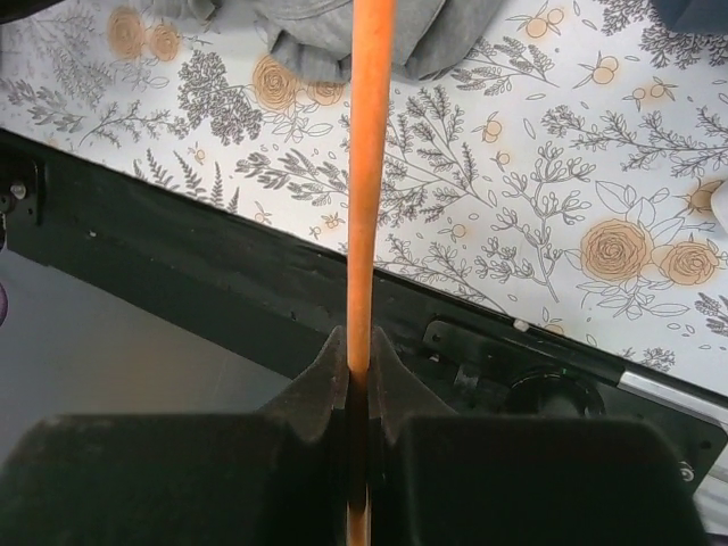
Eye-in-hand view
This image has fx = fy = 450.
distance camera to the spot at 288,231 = 35.5 centimeters.
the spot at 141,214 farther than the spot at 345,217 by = 7.3 centimeters.
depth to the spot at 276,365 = 39.6 centimeters.
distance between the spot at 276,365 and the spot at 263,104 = 21.7 centimeters.
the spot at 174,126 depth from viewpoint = 37.0 centimeters.
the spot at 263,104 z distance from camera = 33.6 centimeters.
